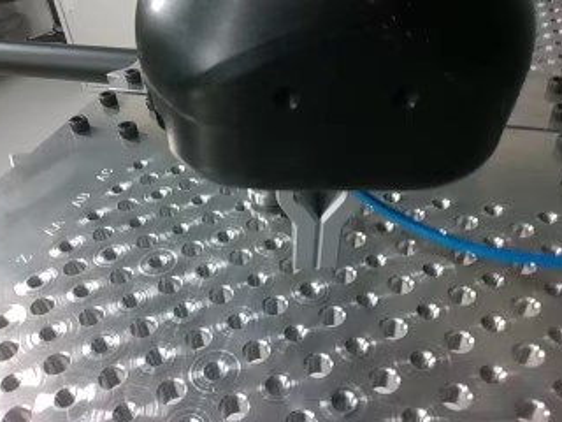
- larger camera distance the spot at x=373, y=315 or the spot at x=122, y=23: The spot at x=122, y=23.
- depth to the spot at x=204, y=385: 16.1cm.
- the spot at x=241, y=320 to the spot at x=520, y=118 dist: 18.4cm.
- the spot at x=511, y=152 z-depth: 25.0cm.
- the spot at x=280, y=389 depth estimate: 15.8cm.
